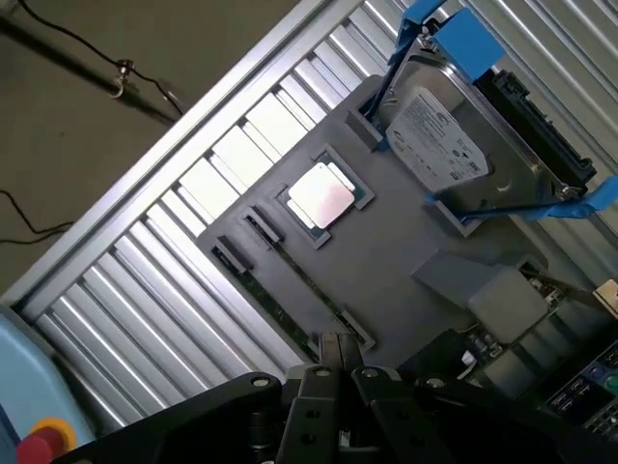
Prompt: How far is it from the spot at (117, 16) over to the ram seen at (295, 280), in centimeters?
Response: 129.4 cm

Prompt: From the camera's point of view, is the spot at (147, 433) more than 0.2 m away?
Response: Nope

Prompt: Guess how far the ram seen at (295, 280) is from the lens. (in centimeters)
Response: 31.8 cm

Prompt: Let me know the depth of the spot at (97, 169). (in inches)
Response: 48.0 in

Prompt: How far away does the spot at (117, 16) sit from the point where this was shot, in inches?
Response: 47.2 in

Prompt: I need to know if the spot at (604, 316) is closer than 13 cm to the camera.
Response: Nope

